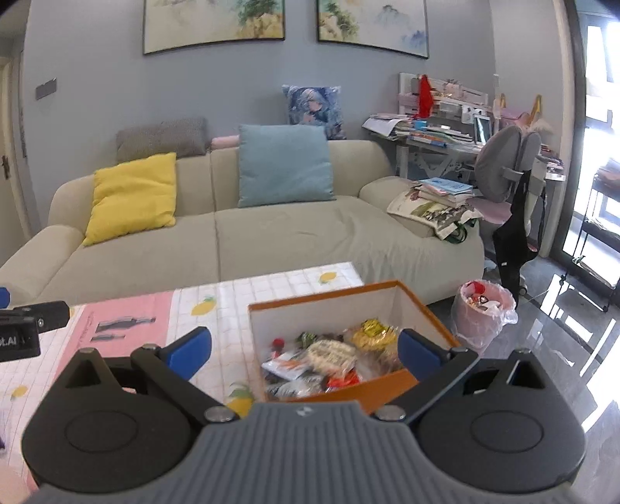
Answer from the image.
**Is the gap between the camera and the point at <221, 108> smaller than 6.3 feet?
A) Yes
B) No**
A

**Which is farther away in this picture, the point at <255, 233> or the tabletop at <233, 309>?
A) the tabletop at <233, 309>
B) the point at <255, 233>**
B

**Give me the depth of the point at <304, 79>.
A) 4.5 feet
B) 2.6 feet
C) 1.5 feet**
A

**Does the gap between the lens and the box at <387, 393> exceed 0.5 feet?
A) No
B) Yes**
B

